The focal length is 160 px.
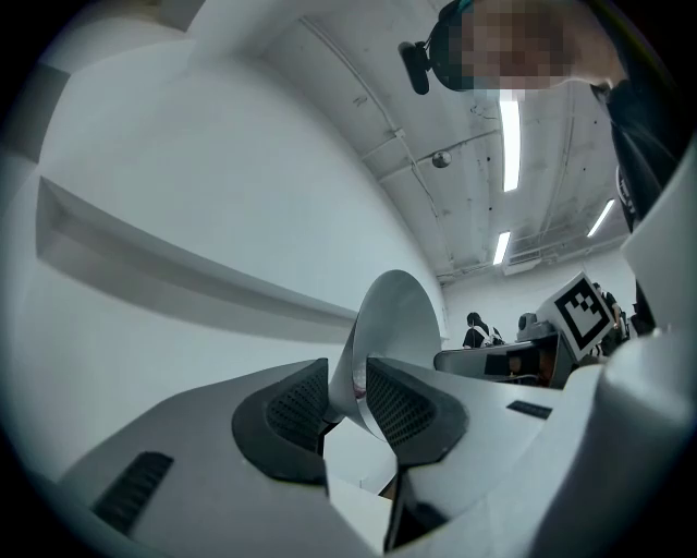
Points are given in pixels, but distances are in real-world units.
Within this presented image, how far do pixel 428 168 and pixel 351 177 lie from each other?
1.260 m

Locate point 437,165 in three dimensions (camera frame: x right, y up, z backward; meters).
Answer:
(0.842, 1.099, -1.291)

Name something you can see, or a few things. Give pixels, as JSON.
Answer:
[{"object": "shade", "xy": [398, 323]}]

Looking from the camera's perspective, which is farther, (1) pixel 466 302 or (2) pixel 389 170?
(1) pixel 466 302

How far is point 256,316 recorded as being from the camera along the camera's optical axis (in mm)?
545

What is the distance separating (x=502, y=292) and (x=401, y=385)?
189.79 inches

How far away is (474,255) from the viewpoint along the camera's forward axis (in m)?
3.223

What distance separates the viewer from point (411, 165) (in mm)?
1455

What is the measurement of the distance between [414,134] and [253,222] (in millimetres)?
1832

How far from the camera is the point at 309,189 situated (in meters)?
0.717

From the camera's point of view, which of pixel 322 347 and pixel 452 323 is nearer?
pixel 322 347

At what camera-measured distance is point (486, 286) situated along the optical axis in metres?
3.496

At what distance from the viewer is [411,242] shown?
2.273 metres

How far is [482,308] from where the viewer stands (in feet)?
11.095

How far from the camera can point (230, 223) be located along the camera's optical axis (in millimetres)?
390

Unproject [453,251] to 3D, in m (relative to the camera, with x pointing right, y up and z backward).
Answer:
(2.222, 0.591, -3.164)

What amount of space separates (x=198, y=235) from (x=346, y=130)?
1.610 metres

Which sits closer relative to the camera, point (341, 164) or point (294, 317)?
point (294, 317)
